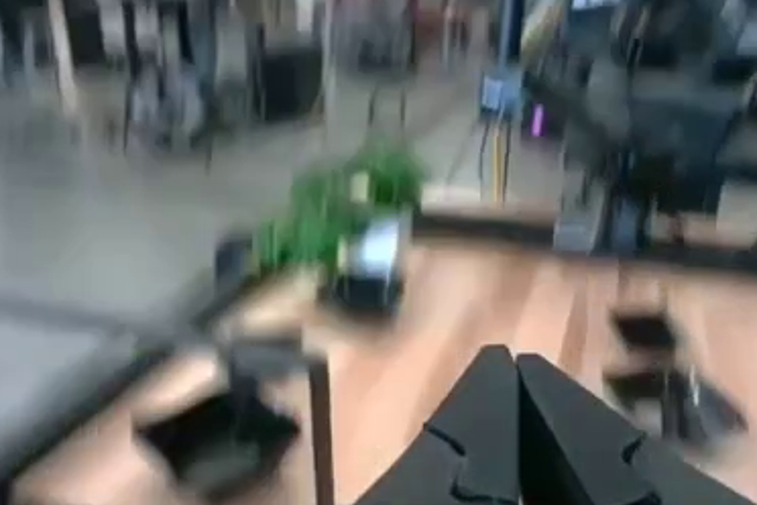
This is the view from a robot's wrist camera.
Along where the gripper points, the separation between its tips and the small square black dish at (x=644, y=328) is 36 cm.
The horizontal offset in the image from the tool tip to the small square black dish at (x=644, y=328) is 13 cm to the right.
